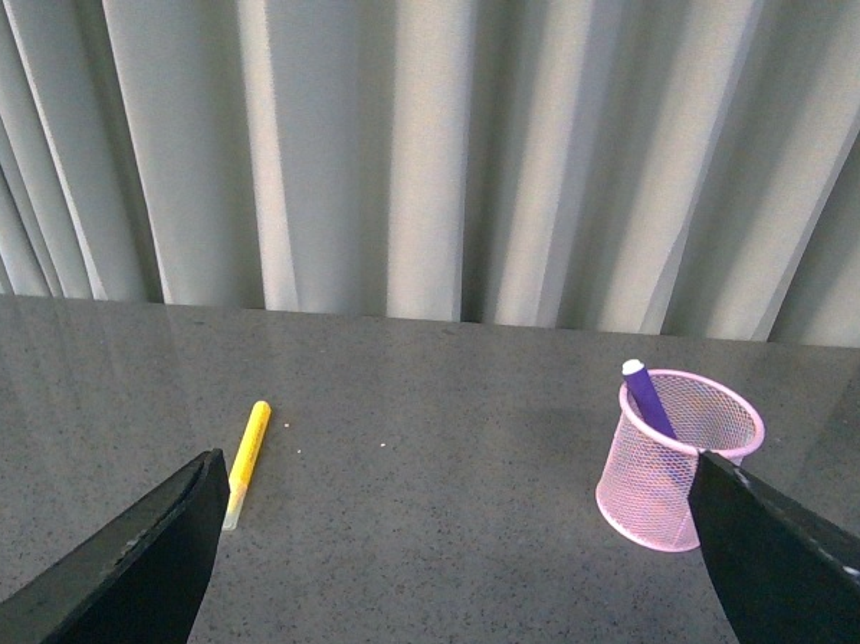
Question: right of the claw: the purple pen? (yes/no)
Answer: Yes.

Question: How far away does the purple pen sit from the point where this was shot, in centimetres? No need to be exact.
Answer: 38 cm.

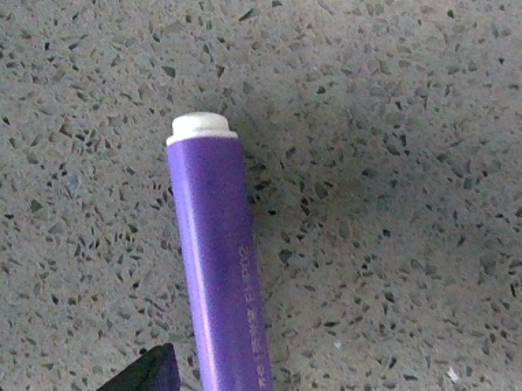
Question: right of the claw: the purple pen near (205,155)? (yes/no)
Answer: No.

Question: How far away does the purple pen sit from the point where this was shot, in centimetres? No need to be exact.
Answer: 11 cm.

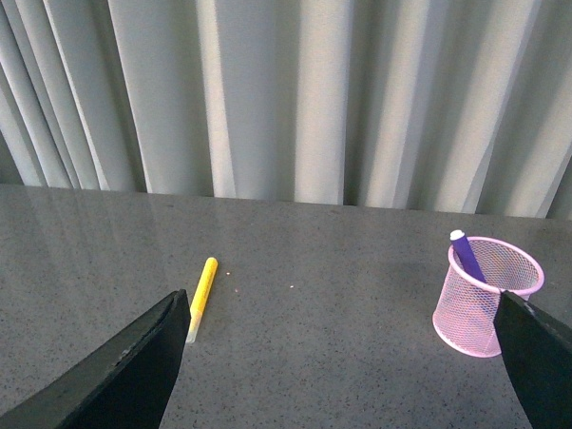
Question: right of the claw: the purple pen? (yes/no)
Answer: Yes.

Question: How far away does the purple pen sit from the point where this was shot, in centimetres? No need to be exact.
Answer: 38 cm.

